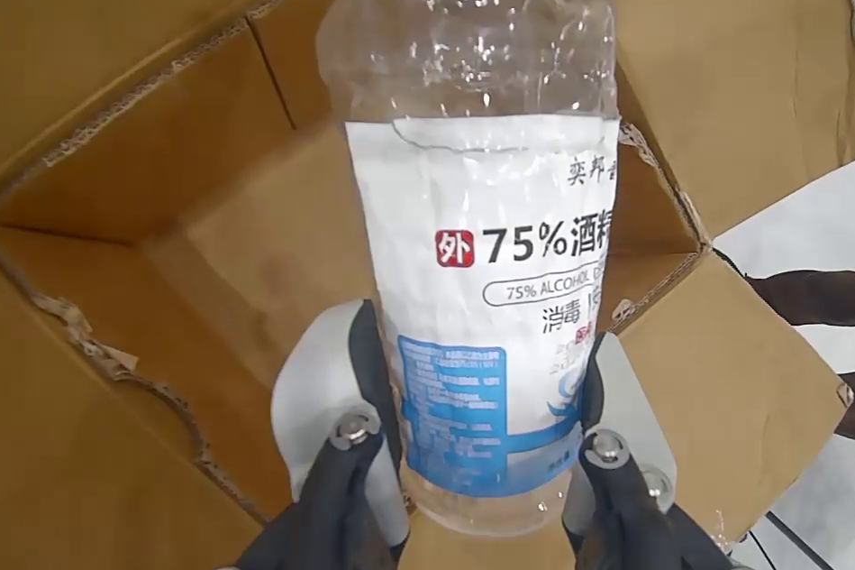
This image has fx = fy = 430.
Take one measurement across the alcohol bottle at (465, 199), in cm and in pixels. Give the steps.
True span ≈ 5.5 cm
Edge pixels: (362, 203), (615, 194)
Span in the image = √((615 - 362)² + (203 - 194)²) = 253 px
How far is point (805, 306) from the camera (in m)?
0.951
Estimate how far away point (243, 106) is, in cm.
24.0
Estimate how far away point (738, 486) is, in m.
0.220
